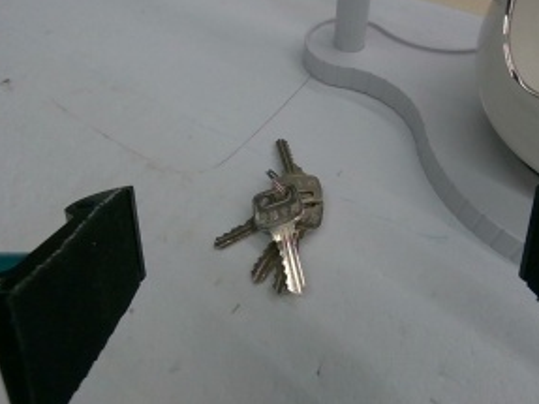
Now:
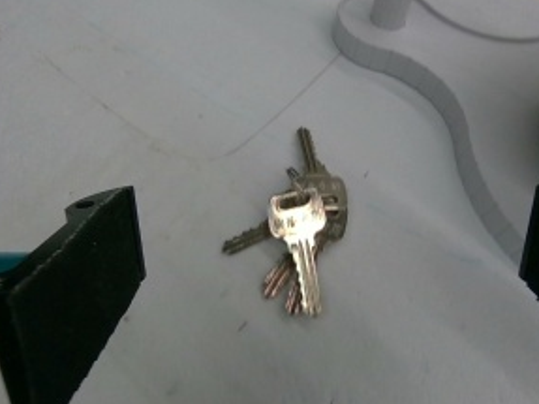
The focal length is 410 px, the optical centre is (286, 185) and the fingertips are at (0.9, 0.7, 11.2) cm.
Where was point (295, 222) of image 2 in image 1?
[277, 214]
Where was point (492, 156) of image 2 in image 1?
[448, 148]
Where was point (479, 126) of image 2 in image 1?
[435, 124]
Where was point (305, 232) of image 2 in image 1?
[286, 221]
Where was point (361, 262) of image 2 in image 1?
[339, 245]
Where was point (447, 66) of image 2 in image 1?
[404, 78]
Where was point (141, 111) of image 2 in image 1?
[138, 137]
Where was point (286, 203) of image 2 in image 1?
[267, 200]
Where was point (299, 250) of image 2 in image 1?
[282, 237]
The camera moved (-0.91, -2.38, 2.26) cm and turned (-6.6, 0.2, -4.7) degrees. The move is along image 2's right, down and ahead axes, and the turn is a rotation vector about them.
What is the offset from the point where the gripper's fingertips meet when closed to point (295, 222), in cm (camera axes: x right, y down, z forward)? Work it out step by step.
Same point in image 1: (277, 214)
Lens distortion: small
Without the rotation = (277, 214) rotated by (6.6, -0.2, 4.7) degrees = (275, 166)
Shift in y = 166 - 222 = -56 px
Pixels from centre = 166 - 185 = -19 px
Depth = (focal length * move down - pixels from centre * move ahead) / shift = (410 * (-2.38) - (-19) * 2.26) / (-56) = (-975.8 - (-42.94)) / (-56) = -932.86 / (-56) = 16.7 cm
Right of the camera = (x - centre x) * depth / focal length = (295 - 286) * 16.7 / 410 = 0.4 cm
Down from the camera = (y - centre y) * depth / focal length = (222 - 185) * 16.7 / 410 = 1.5 cm
From the fingertips = (right, down, depth) - fingertips = (0.4, 1.5, 16.7) - (0.9, 0.7, 11.2) = (-0.5, 0.8, 5.5) cm
Is that point where the fingertips would close? no
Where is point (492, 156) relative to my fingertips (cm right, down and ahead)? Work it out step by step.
Same point in image 1: (448, 148)
Lens distortion: small
Without the rotation = (448, 148) rotated by (6.6, -0.2, 4.7) degrees = (453, 113)
Shift in y = 113 - 156 = -43 px
Pixels from centre = 113 - 185 = -72 px
Depth = (focal length * move down - pixels from centre * move ahead) / shift = (410 * (-2.38) - (-72) * 2.26) / (-43) = (-975.8 - (-162.72)) / (-43) = -813.08 / (-43) = 18.9 cm
Right of the camera = (x - centre x) * depth / focal length = (492 - 286) * 18.9 / 410 = 9.5 cm
Down from the camera = (y - centre y) * depth / focal length = (156 - 185) * 18.9 / 410 = -1.3 cm
From the fingertips = (right, down, depth) - fingertips = (9.5, -1.3, 18.9) - (0.9, 0.7, 11.2) = (8.6, -2.0, 7.7) cm
Is that point where the fingertips would close? no
